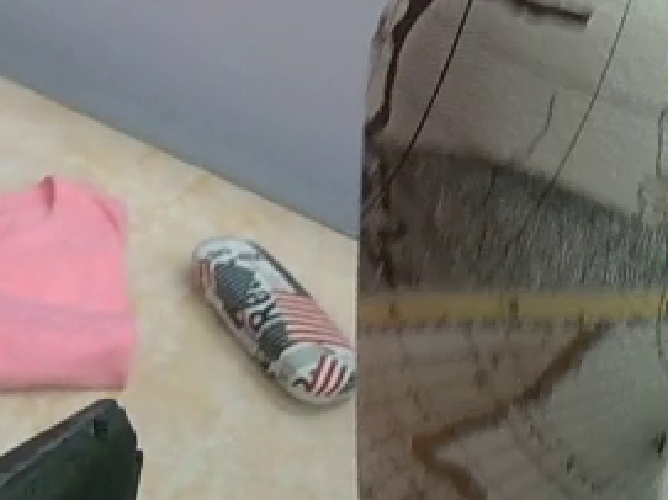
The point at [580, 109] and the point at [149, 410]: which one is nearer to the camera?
Checking the point at [580, 109] against the point at [149, 410], the one with less depth is the point at [580, 109].

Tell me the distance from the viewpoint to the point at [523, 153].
The camera sees the point at [523, 153] at a depth of 133 mm.

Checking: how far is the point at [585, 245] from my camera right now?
The depth at the point at [585, 245] is 134 mm.

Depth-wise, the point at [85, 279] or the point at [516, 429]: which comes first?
Of the point at [85, 279] and the point at [516, 429], nearest the camera position is the point at [516, 429].

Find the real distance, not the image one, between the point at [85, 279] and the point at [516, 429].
Between the point at [85, 279] and the point at [516, 429], the distance is 541 mm.

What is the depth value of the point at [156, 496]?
Seen from the camera, the point at [156, 496] lies at a depth of 560 mm.

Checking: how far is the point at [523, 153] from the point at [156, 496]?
The 3D distance between the point at [523, 153] and the point at [156, 496] comes to 472 mm.

